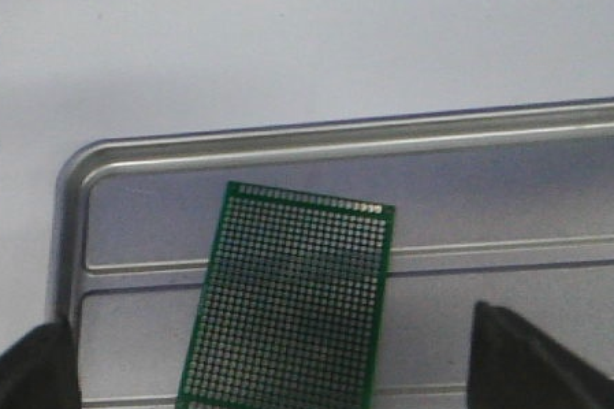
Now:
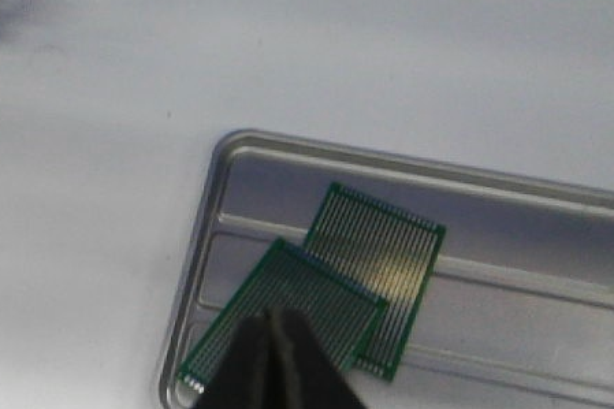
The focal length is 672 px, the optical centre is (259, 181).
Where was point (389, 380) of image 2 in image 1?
out of view
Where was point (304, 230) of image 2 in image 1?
[203, 260]
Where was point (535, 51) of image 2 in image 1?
out of view
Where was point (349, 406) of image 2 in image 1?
on the gripper
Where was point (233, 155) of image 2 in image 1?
[88, 180]
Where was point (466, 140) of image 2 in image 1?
[398, 76]
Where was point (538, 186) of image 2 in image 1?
[506, 115]
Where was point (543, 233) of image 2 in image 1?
[528, 178]
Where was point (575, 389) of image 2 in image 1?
out of view
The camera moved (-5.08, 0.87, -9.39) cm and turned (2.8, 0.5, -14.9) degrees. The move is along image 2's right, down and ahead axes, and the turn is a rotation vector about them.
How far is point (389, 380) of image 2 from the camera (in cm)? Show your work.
In image 1: out of view, so can't triangulate
Depth by eye ~ 28.9 cm
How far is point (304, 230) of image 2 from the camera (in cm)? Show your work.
In image 1: (203, 260)
Lens distortion: small
Corrected for the turn = (203, 260) rotated by (-2.8, -0.5, 14.9) degrees = (174, 275)
Parallax in x = 174 - 304 = -130 px
Pixels from centre = 174 - 259 = -85 px
Depth = (focal length * move right - pixels from centre * move ahead) / parallax = (672 * (-5.08) - (-85) * (-9.39)) / (-130) = (-3413.76 - 798.15) / (-130) = -4211.91 / (-130) = 32.4 cm
